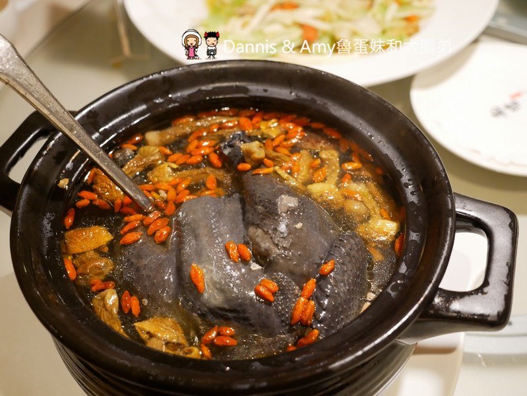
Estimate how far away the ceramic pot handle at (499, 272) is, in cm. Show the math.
Edges: (468, 196), (411, 343)
Actual span ≈ 8.2 cm
Span in pixels = √((468 - 411)² + (343 - 196)²) = 158 px
Focal length ≈ 640 px
Distance from the camera = focal length · actual span / span in pixels = 640 · 8.2 / 158 = 33.2 cm
